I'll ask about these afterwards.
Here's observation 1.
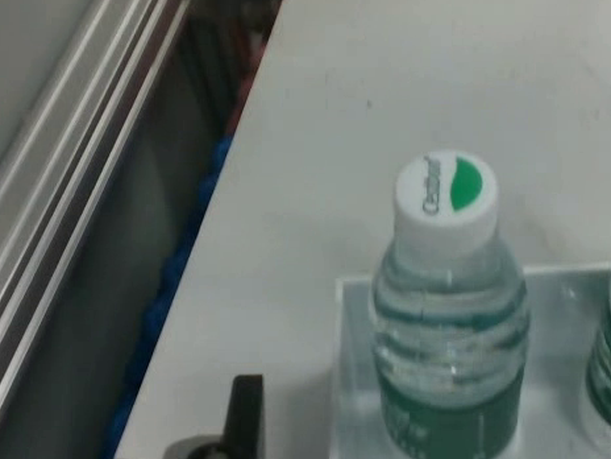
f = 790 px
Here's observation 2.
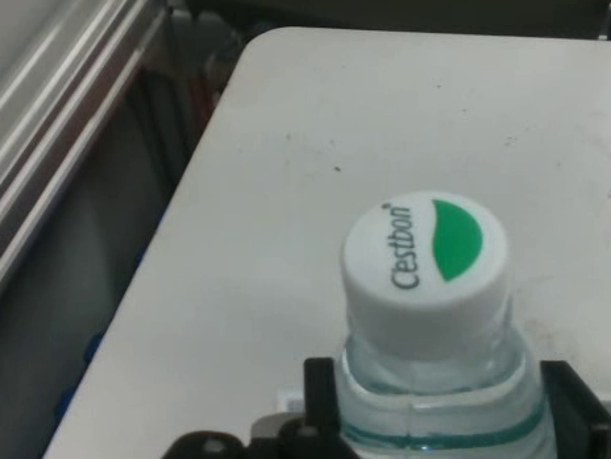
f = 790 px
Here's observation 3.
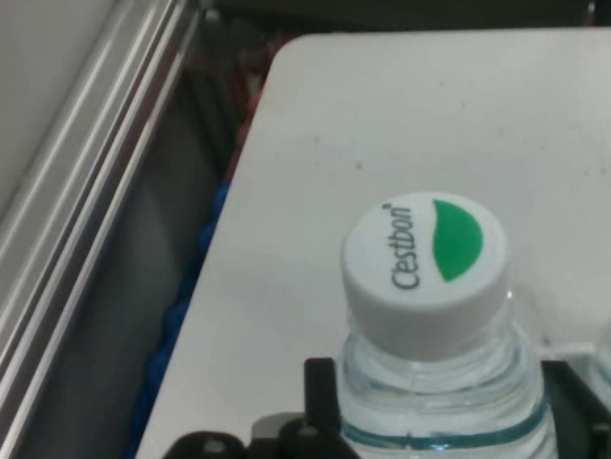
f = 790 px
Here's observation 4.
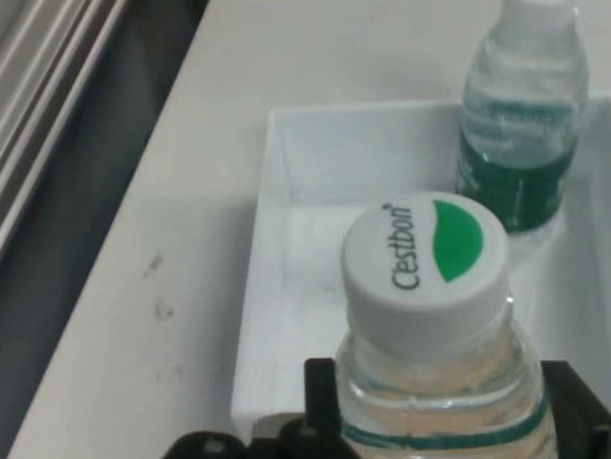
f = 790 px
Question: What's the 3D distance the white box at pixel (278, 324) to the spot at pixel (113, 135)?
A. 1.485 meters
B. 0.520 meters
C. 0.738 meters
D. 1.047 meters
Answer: B

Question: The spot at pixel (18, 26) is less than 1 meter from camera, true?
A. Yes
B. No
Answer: A

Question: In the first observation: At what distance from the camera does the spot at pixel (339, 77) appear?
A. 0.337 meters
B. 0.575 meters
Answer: B

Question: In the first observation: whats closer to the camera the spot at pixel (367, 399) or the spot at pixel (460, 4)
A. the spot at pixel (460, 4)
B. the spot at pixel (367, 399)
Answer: B

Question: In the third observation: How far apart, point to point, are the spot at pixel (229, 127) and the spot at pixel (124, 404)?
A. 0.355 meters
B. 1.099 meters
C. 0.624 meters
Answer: A

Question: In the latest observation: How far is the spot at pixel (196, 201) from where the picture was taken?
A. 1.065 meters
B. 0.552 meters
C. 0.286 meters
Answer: B

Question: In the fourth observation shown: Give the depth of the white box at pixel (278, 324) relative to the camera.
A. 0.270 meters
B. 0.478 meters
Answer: B

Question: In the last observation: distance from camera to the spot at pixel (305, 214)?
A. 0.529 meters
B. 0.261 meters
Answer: A

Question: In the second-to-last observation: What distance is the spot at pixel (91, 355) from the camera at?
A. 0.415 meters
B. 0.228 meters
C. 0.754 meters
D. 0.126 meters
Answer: C

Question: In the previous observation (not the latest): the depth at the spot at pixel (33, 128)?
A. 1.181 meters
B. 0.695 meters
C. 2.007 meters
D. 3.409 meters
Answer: B

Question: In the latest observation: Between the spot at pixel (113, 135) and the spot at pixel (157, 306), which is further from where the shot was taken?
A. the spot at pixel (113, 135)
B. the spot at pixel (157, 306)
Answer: A

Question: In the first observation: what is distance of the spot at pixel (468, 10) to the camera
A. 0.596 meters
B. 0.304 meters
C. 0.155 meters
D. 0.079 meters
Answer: A

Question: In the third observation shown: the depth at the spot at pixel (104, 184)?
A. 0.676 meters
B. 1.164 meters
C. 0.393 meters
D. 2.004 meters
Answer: A

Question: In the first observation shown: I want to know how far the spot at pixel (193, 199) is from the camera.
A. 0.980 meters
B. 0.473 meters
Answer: A

